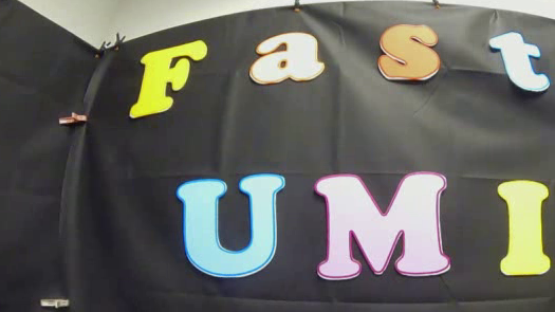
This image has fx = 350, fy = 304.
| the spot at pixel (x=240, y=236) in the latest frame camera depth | 92.8cm |
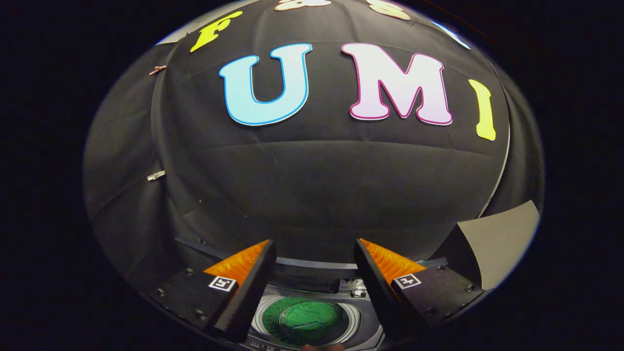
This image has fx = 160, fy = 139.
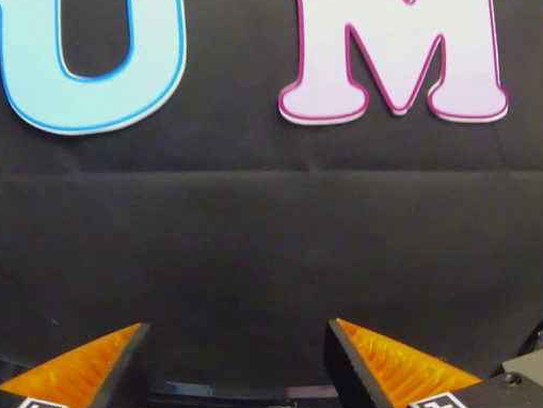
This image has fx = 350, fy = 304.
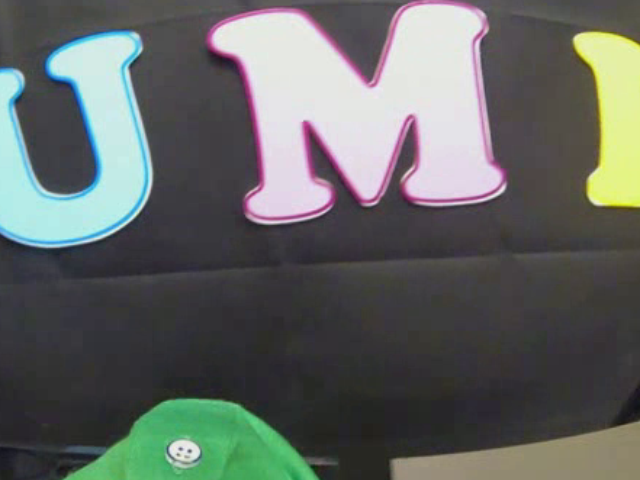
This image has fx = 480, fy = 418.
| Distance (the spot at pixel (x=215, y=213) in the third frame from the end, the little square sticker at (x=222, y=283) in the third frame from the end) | 72.9cm |
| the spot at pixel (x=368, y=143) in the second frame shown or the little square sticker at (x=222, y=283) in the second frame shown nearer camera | the little square sticker at (x=222, y=283) in the second frame shown |
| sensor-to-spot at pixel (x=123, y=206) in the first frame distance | 105.5cm |
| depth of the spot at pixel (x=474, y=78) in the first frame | 94.4cm |
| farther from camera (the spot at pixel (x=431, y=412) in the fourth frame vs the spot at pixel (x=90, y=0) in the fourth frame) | the spot at pixel (x=431, y=412) in the fourth frame |
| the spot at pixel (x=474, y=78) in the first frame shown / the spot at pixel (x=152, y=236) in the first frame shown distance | 112.7cm |
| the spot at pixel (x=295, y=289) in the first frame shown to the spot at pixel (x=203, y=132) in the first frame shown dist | 60.4cm |
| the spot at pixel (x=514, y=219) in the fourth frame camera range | 64.8cm |
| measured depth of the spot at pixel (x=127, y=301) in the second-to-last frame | 51.1cm |
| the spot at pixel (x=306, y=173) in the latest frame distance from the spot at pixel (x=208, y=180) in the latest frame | 12.7cm |
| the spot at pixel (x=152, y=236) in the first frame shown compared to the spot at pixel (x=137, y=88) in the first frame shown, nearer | the spot at pixel (x=152, y=236) in the first frame shown |
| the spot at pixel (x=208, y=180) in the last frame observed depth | 59.6cm |
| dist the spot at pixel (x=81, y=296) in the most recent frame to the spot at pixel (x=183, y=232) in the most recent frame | 19.4cm |
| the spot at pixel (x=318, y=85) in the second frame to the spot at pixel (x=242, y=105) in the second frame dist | 24.2cm |
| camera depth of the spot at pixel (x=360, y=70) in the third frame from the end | 33.3cm |
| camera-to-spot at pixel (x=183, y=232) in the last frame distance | 61.3cm |
